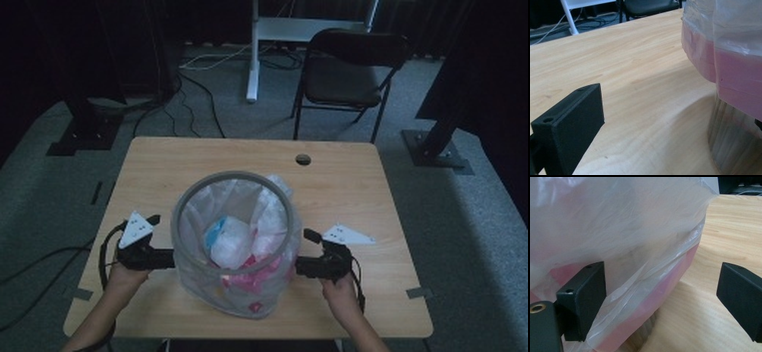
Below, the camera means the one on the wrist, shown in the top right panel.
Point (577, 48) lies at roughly 40.3 cm from the camera.
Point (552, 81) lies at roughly 32.2 cm from the camera.
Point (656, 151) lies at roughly 21.0 cm from the camera.
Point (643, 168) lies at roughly 19.7 cm from the camera.
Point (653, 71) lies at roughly 32.5 cm from the camera.
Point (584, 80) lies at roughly 31.8 cm from the camera.
